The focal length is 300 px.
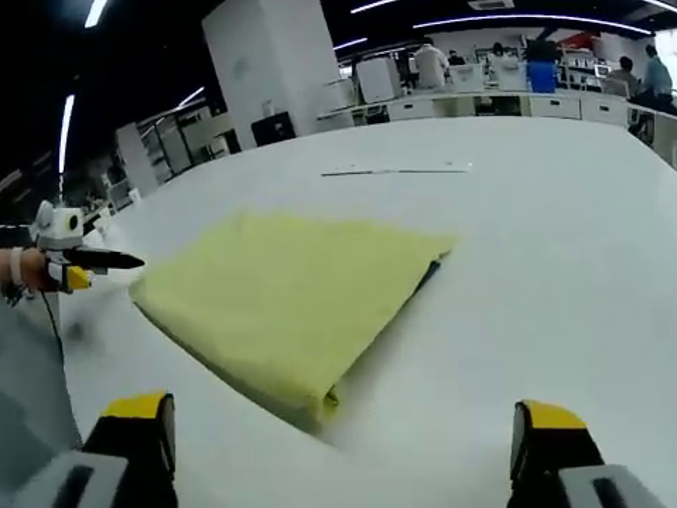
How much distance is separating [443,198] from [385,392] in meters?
0.265

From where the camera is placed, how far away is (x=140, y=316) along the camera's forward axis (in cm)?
29.0

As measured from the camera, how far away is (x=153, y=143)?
16.921 ft

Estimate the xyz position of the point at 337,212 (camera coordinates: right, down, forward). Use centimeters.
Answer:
(-0.2, -5.3, 38.7)

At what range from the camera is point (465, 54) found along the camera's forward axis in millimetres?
4963

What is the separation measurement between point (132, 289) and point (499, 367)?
444 mm

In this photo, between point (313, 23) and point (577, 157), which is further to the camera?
point (313, 23)

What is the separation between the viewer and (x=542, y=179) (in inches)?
13.04

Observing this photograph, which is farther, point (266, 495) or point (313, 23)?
point (313, 23)

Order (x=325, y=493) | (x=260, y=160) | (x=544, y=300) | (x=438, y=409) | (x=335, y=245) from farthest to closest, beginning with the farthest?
(x=260, y=160) → (x=335, y=245) → (x=544, y=300) → (x=438, y=409) → (x=325, y=493)

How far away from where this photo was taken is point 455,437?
114 millimetres

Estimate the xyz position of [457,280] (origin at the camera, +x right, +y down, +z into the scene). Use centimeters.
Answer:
(9.0, 2.0, 21.3)

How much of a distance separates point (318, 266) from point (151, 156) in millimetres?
6602

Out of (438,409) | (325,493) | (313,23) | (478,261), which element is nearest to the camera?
(325,493)

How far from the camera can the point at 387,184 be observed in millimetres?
437

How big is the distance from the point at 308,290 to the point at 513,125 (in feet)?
2.522

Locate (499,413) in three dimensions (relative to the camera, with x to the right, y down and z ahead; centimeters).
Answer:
(8.0, 7.9, 11.7)

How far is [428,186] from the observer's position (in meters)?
0.393

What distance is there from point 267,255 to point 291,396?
0.192 metres

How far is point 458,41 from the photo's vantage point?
15.939 feet

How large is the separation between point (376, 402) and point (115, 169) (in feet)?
22.036

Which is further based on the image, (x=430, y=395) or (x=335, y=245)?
(x=335, y=245)

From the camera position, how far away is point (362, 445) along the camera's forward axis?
4.92 inches
